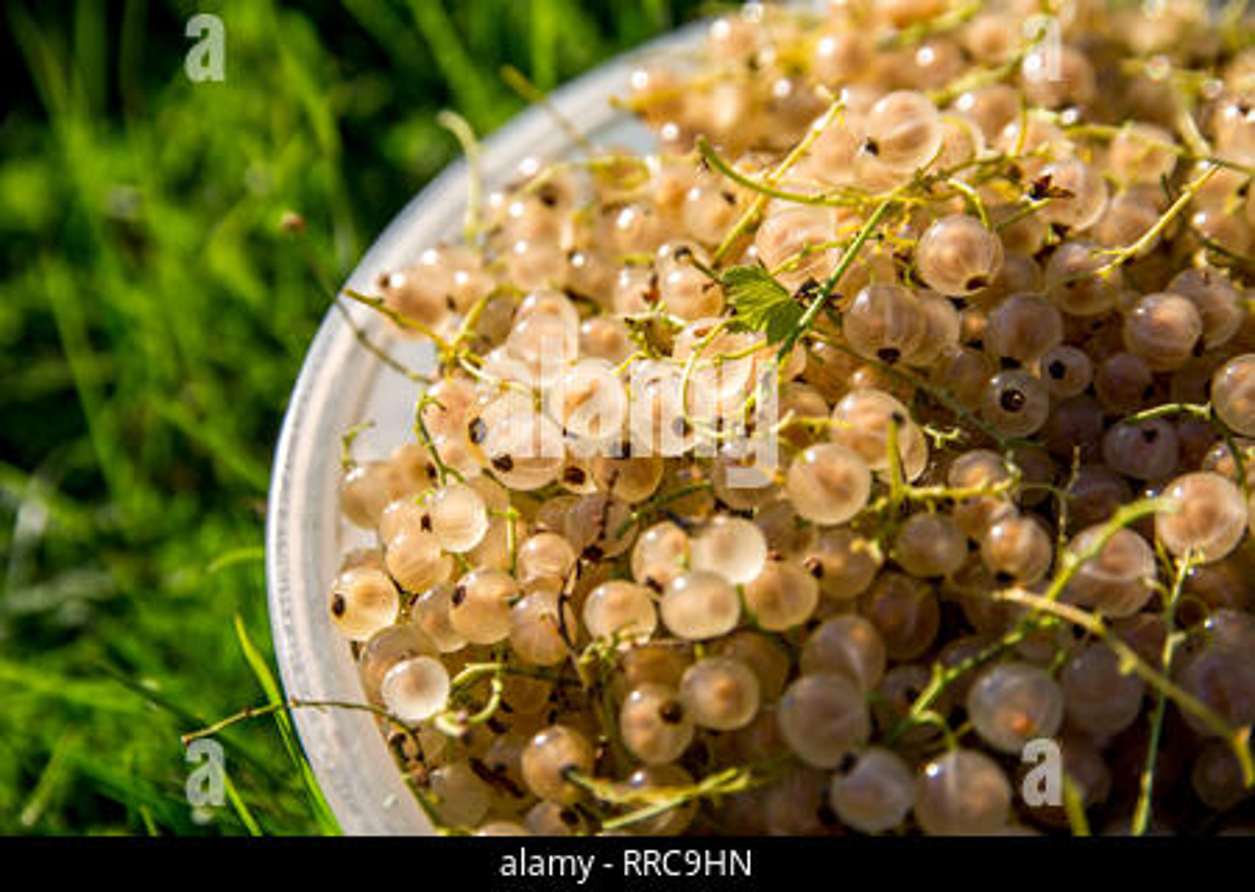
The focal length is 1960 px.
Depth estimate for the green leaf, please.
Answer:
21.2 cm
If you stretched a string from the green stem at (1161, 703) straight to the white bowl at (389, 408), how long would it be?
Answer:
10.6 cm
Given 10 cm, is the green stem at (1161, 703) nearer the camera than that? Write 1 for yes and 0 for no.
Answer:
0
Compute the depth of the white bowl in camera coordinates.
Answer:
25.3 cm
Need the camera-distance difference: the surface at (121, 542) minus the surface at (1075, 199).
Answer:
9.0 cm
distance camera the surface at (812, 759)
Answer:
19.7 cm
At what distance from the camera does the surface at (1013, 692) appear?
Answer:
19.5 cm
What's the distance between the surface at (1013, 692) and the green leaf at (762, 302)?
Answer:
5.0 cm
